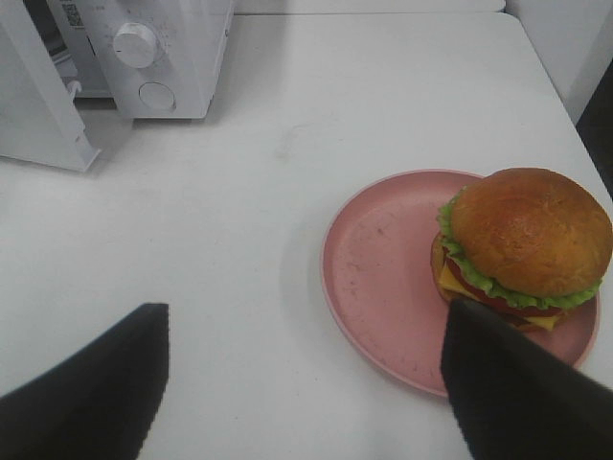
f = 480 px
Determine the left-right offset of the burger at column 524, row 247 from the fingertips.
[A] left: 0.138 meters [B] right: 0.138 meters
B
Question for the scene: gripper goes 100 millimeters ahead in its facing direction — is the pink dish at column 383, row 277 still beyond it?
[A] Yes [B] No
A
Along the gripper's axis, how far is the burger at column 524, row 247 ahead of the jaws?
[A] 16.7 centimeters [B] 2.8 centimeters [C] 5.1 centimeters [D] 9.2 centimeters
A
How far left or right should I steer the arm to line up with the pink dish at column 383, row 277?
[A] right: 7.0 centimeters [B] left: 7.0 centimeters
A
